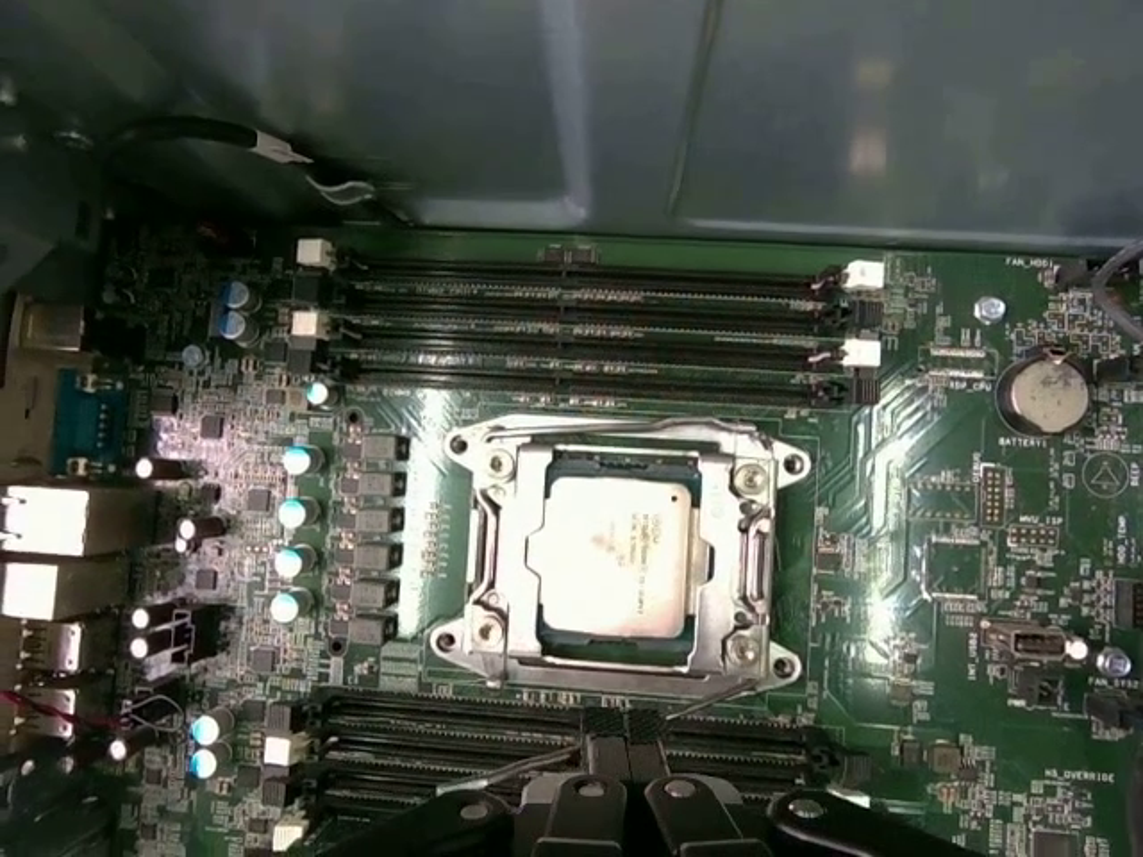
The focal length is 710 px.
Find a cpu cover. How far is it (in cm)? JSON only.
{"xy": [509, 559], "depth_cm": 19.4}
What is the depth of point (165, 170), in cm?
17.1
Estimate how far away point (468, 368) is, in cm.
20.1
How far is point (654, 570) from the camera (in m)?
0.190
